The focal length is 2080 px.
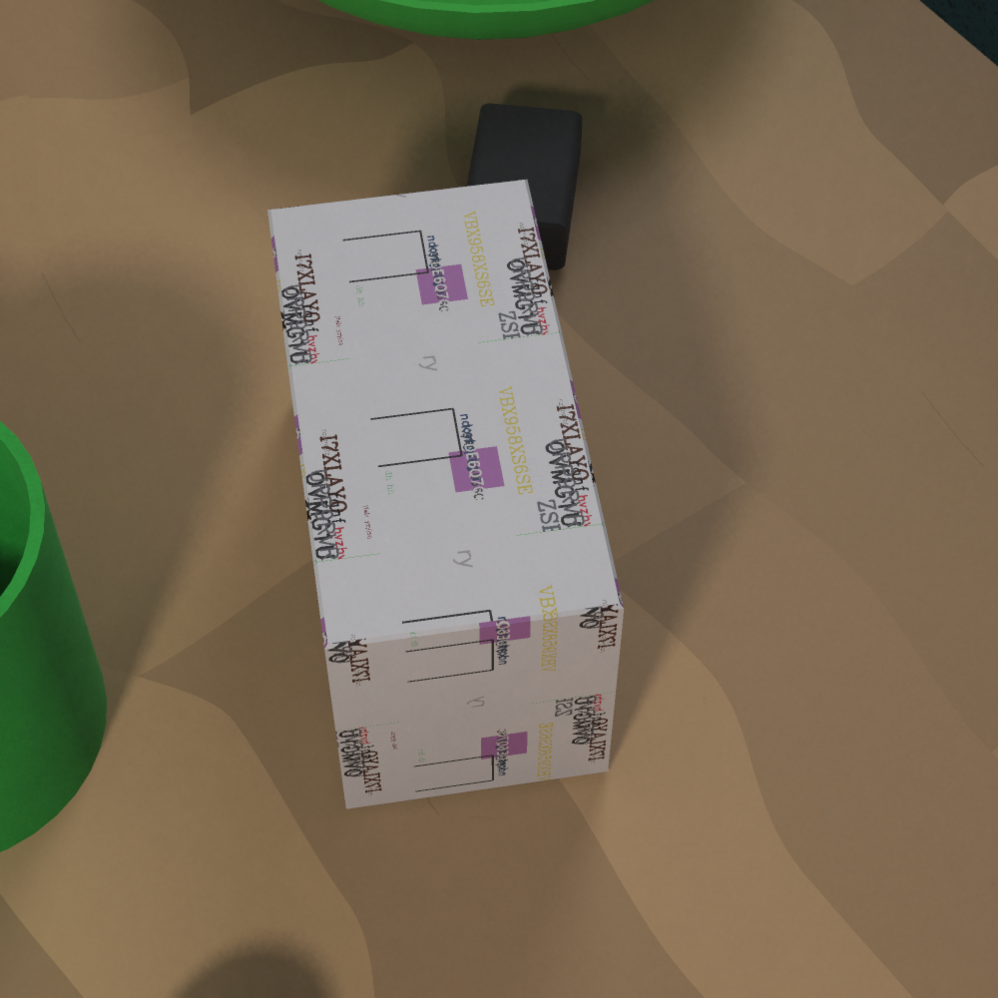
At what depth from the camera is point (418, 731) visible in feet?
1.523

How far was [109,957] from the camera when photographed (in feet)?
1.545

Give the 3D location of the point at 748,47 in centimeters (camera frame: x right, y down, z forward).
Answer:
(7.6, -13.8, 63.5)

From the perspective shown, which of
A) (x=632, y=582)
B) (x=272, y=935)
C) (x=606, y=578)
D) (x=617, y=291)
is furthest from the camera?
(x=617, y=291)

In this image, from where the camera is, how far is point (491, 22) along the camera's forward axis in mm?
584

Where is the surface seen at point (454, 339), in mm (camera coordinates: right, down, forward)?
(-10, -36, 473)

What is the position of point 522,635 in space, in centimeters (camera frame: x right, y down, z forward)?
(0.5, 2.9, 43.7)

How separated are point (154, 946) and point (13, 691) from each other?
7.2 centimetres

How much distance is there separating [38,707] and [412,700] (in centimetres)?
8.2

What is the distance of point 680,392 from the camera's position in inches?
22.08

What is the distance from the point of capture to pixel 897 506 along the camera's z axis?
540 millimetres

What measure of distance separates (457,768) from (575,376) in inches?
5.08

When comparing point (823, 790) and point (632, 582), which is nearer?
point (823, 790)

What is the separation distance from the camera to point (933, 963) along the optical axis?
0.470 m

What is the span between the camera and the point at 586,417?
1.824 ft

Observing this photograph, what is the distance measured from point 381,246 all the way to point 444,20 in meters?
0.122

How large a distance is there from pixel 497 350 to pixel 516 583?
6.2cm

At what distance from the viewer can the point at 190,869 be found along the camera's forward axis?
0.483 metres

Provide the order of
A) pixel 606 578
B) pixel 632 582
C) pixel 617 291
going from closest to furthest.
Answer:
pixel 606 578 → pixel 632 582 → pixel 617 291

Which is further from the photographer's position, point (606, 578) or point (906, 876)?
point (906, 876)

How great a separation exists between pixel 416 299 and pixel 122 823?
141 mm

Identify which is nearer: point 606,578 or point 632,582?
point 606,578

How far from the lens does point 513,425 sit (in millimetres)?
459
